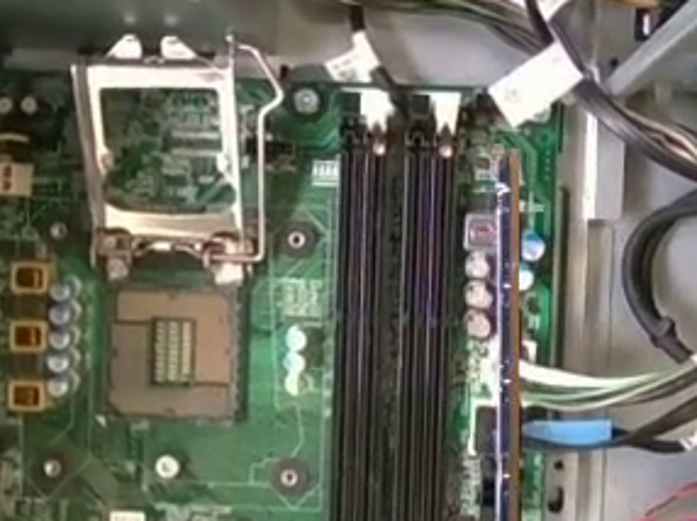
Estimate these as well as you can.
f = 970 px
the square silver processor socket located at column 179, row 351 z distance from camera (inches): 11.9
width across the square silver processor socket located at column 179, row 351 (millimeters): 40
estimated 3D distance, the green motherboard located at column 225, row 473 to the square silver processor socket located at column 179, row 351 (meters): 0.041
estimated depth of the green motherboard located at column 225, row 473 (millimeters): 305
